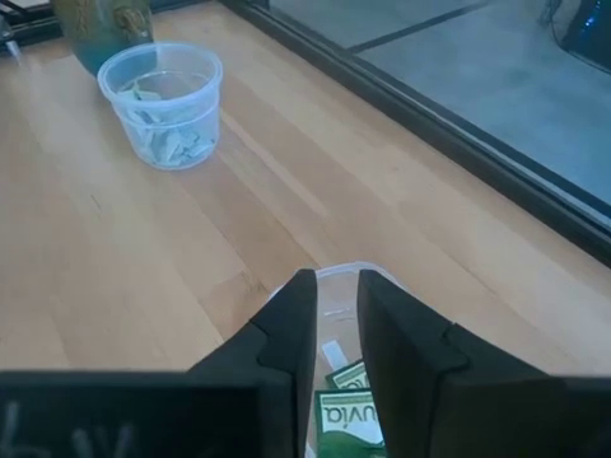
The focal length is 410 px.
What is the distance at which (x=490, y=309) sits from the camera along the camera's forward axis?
31.9cm

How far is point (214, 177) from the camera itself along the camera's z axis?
0.405 metres

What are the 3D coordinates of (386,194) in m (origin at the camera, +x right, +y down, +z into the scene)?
(0.077, -0.034, 0.399)

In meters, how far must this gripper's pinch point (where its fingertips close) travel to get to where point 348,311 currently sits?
0.209

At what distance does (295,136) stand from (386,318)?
390mm

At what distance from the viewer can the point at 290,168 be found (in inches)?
16.49

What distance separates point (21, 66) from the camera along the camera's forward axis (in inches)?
20.96

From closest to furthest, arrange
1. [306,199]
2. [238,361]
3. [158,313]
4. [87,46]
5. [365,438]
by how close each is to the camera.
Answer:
[238,361], [365,438], [158,313], [306,199], [87,46]

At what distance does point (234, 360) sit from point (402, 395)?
34 mm

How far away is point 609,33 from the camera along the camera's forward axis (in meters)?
2.519

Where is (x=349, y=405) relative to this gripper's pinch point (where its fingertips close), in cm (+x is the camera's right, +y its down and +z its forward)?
(2.0, 9.2, 14.9)

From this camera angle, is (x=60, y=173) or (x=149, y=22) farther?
(x=149, y=22)

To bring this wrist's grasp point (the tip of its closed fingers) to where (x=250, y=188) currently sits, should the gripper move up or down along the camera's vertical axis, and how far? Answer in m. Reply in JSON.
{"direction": "up", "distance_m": 0.057}

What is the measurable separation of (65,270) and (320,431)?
0.233 metres

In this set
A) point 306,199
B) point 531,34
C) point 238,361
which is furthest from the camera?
point 531,34

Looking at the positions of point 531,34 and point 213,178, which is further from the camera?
point 531,34

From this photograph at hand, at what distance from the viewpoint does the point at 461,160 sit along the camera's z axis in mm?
430

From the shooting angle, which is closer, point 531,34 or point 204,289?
point 204,289

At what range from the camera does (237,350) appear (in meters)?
0.064

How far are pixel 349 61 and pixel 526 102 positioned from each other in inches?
79.15

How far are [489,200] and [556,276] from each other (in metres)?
0.092

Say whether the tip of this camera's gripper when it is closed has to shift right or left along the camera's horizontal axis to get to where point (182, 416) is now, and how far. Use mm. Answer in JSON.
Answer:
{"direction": "left", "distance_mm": 18}

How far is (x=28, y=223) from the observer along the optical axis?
0.355 meters

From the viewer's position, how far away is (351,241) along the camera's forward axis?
35.9 cm

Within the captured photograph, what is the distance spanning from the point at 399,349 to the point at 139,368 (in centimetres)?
25.0

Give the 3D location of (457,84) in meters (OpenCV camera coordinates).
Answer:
(0.822, -0.782, 2.251)

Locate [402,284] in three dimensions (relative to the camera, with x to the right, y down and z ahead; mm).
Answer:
(77, 44, 332)
